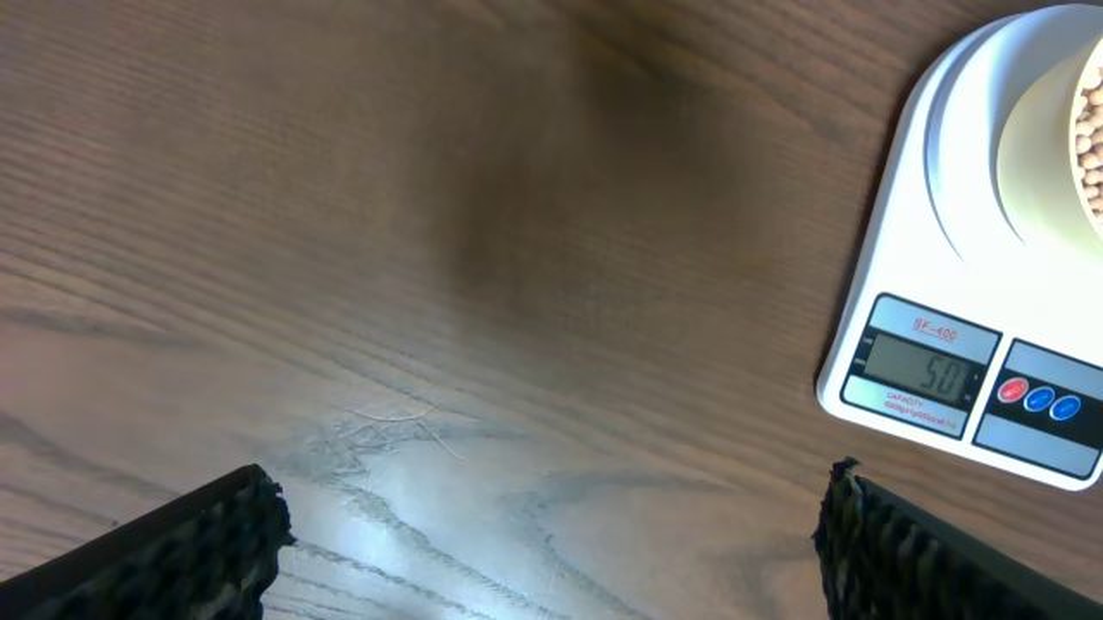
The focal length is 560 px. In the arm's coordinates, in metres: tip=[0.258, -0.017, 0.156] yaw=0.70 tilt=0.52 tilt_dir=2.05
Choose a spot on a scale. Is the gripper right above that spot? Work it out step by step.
Scale: at (940, 205)
Spot straight below the gripper: (508, 399)
Offset right in the image ≈ 0.194 m
Offset up in the image ≈ 0.091 m
Image right, in the arm's axes = (cos(yaw), sin(yaw)) = (cos(0.70), sin(0.70)) = (0.765, 0.644)
Image up, in the arm's axes = (-sin(yaw), cos(yaw)) = (-0.644, 0.765)
Move = offset right · image right + offset up · image up = 0.194 · (0.765, 0.644) + 0.091 · (-0.644, 0.765) = (0.090, 0.195) m
New position = tip + move = (0.258, -0.017) + (0.090, 0.195) = (0.348, 0.178) m
Length of the move = √(0.090² + 0.195²) = 0.215 m
Lined up (within 0.02 m)? 0.215 ≥ 0.02, so no
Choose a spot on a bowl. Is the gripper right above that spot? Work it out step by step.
Bowl: at (1040, 119)
Spot straight below the gripper: (508, 399)
Offset right in the image ≈ 0.212 m
Offset up in the image ≈ 0.120 m
Image right, in the arm's axes = (cos(yaw), sin(yaw)) = (cos(0.70), sin(0.70)) = (0.765, 0.644)
Image up, in the arm's axes = (-sin(yaw), cos(yaw)) = (-0.644, 0.765)
Move = offset right · image right + offset up · image up = 0.212 · (0.765, 0.644) + 0.120 · (-0.644, 0.765) = (0.085, 0.228) m
New position = tip + move = (0.258, -0.017) + (0.085, 0.228) = (0.343, 0.211) m
Length of the move = √(0.085² + 0.228²) = 0.243 m
Lined up (within 0.02 m)? 0.243 ≥ 0.02, so no
